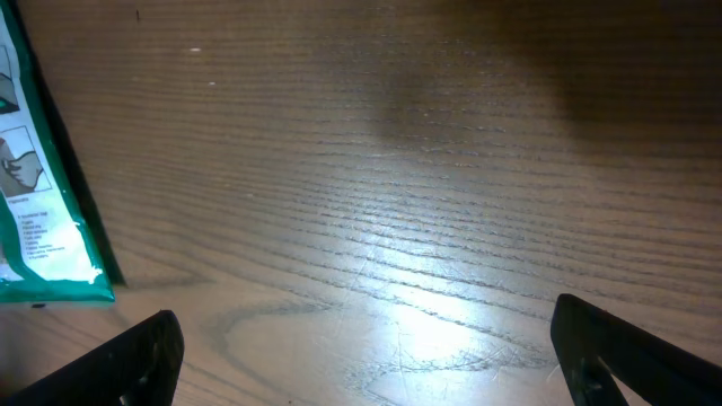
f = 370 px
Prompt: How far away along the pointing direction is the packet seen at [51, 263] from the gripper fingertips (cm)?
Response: 13.0 centimeters from the fingertips.

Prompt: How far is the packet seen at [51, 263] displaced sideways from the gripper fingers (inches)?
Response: Estimate: 8.1 inches to the left.

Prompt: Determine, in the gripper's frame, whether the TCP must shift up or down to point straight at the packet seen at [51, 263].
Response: It's down.

